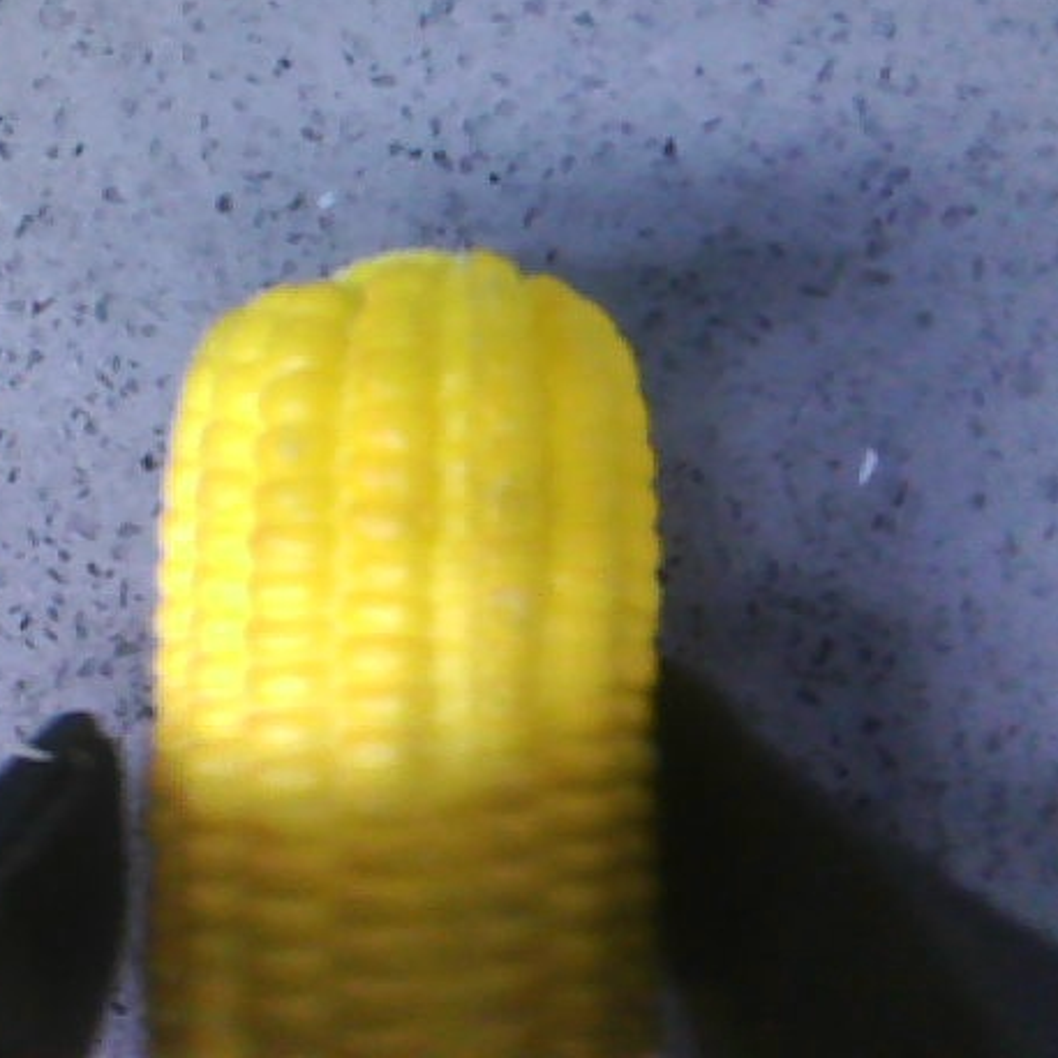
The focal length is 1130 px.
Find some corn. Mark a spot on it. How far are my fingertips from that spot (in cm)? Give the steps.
Where the fingertips would meet: pixel (393, 788), depth ≈ 11.7 cm
Corn: pixel (410, 608), depth ≈ 10.0 cm
Forward = object depth − fingertip depth = 10.0 − 11.7 = -1.7 cm
Right of the fingertips ≈ 0.1 cm
Down from the fingertips ≈ -2.0 cm
Distance = √(forward² + right² + down²) = √((-1.7)² + 0.1² + (-2.0)²) = 2.6 cm
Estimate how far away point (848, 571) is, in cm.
14.6
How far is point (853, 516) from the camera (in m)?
0.15
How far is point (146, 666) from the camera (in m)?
0.14
